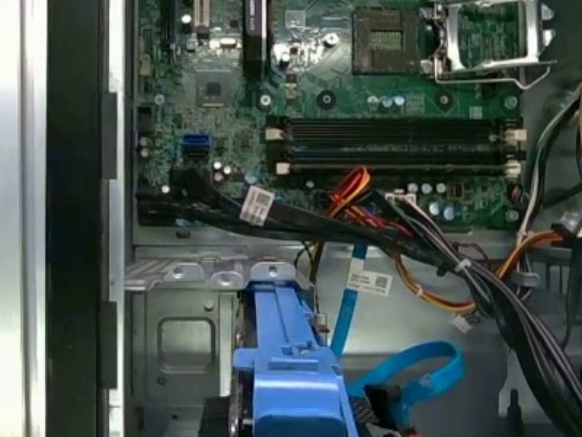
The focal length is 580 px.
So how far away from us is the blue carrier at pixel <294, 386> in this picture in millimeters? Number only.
121
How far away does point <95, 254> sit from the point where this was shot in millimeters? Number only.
200
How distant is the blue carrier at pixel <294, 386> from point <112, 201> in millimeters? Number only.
114
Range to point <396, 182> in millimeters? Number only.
362
